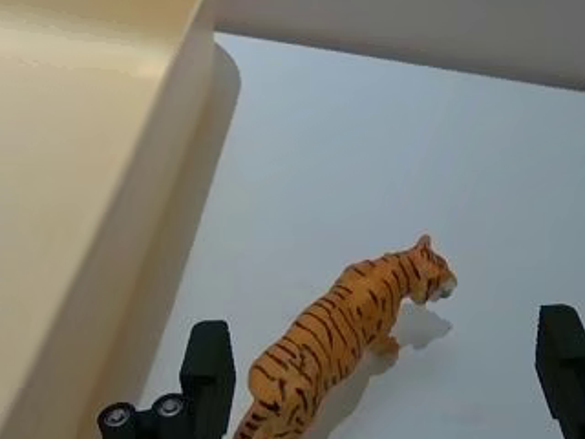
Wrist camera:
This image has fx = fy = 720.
I want the one farther from the camera, the orange tiger at (x=335, y=350) or the spot at (x=207, y=37).
A. the spot at (x=207, y=37)
B. the orange tiger at (x=335, y=350)
A
I want the one farther from the camera, the spot at (x=145, y=322) or the spot at (x=578, y=19).
A. the spot at (x=578, y=19)
B. the spot at (x=145, y=322)
A
I want the one farther from the camera, the spot at (x=127, y=161) or the spot at (x=527, y=313).
A. the spot at (x=127, y=161)
B. the spot at (x=527, y=313)
B
I want the one farther from the camera, the spot at (x=132, y=251) or the spot at (x=472, y=86).
A. the spot at (x=132, y=251)
B. the spot at (x=472, y=86)
B
